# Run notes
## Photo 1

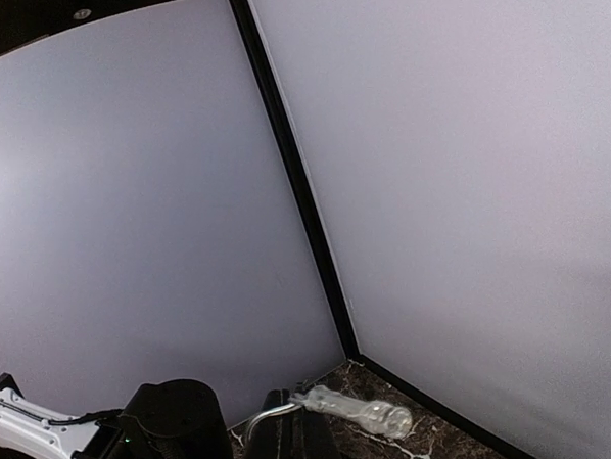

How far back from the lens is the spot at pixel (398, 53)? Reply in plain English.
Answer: Approximately 41.2 centimeters.
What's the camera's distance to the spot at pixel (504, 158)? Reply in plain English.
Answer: The depth is 34.7 centimeters.
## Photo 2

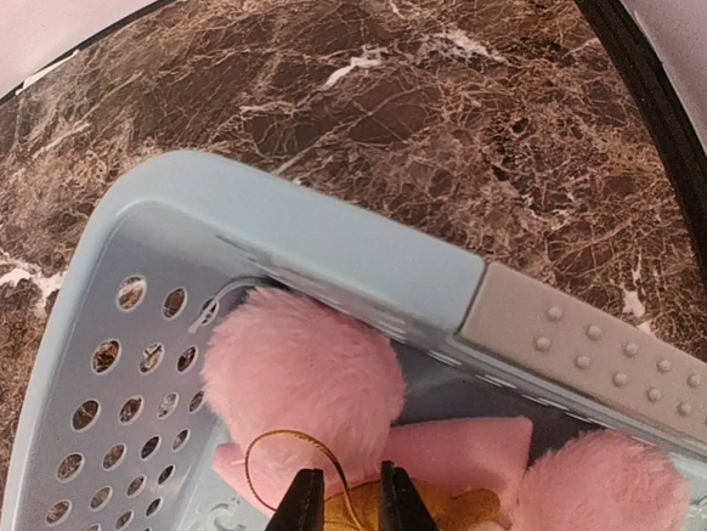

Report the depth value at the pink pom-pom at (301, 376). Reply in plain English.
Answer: The camera is 9.8 centimeters from the pink pom-pom at (301, 376).
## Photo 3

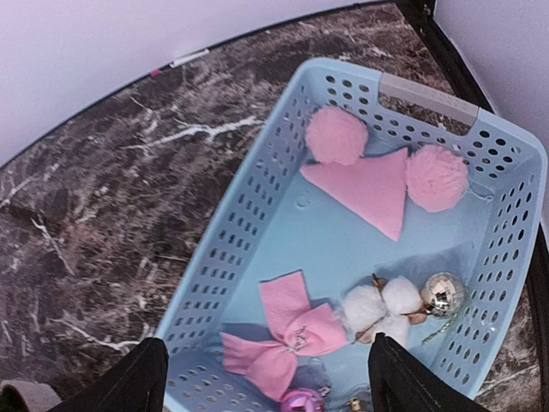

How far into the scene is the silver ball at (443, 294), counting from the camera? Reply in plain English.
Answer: 18.8 centimeters.
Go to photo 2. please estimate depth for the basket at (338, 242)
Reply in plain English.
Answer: About 5.8 centimeters.
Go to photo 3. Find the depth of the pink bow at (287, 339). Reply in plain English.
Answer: The depth is 22.8 centimeters.
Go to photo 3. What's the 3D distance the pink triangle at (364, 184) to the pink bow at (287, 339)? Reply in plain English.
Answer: Just about 15.0 centimeters.
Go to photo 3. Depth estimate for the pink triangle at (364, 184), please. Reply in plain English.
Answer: Maybe 25.1 centimeters.
